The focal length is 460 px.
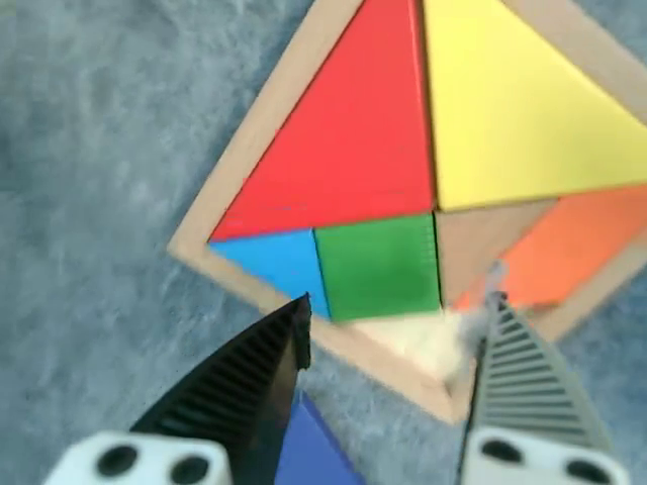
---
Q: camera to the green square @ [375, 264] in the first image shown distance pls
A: about 141 mm
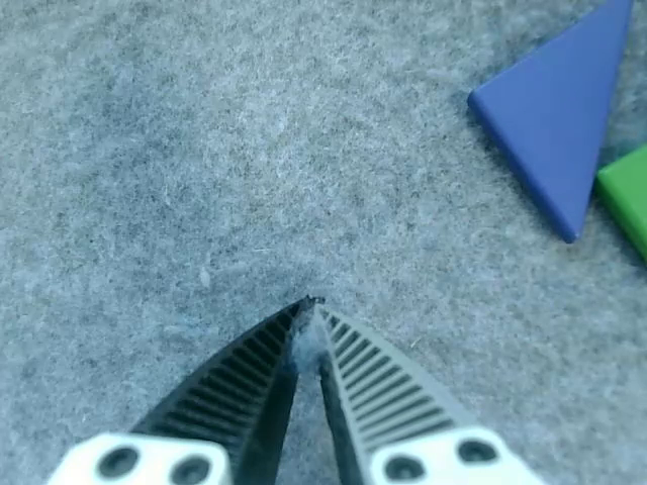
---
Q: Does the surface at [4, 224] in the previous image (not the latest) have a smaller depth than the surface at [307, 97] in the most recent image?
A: no
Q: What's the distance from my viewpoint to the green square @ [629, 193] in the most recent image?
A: about 105 mm
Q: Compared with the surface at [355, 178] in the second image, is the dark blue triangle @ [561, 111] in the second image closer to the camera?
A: yes
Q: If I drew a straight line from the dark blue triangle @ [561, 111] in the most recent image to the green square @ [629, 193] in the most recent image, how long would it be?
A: about 25 mm
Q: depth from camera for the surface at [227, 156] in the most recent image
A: about 141 mm
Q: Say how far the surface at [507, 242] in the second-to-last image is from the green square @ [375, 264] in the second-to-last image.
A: about 39 mm
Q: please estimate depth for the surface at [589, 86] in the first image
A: about 117 mm
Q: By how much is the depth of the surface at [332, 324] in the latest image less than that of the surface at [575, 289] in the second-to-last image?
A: 26 mm
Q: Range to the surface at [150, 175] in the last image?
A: about 147 mm
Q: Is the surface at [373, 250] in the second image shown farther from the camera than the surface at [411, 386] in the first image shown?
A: no
